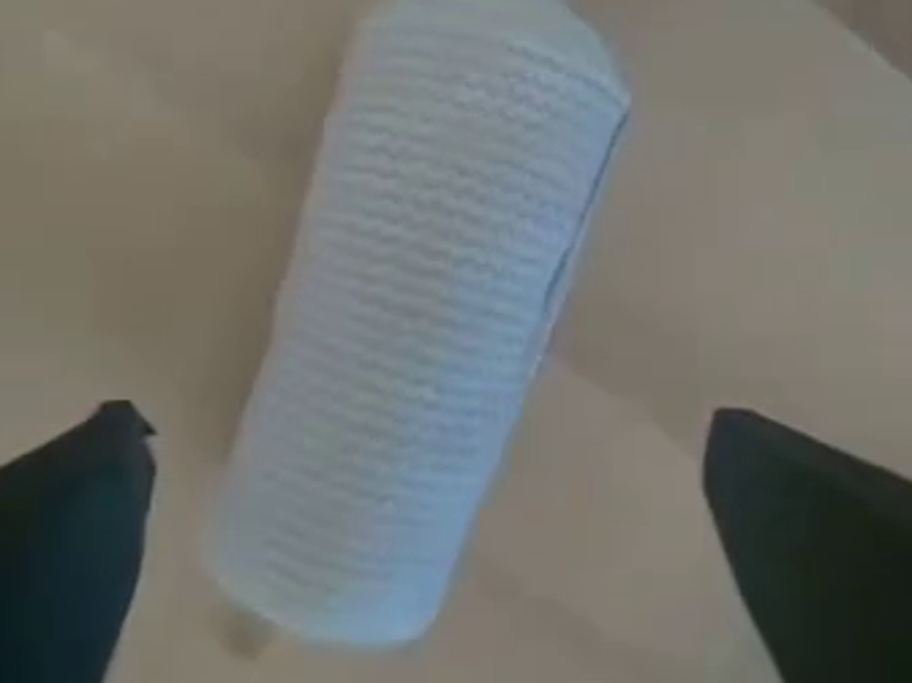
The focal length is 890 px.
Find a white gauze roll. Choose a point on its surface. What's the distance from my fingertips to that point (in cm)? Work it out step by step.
Where the fingertips would meet: at (428, 453), depth: about 10.9 cm
White gauze roll: at (477, 112), depth: about 14.5 cm
Forward = object depth - fingertip depth = 14.5 - 10.9 = 3.6 cm
Right of the fingertips: about 1.2 cm
Down from the fingertips: about -4.9 cm
Total distance = sqrt(forward^2 + right^2 + down^2) = sqrt(3.6^2 + 1.2^2 + (-4.9)^2) = 6.2 cm
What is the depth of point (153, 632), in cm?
19.5
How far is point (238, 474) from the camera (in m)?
0.160
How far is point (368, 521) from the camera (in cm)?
14.9
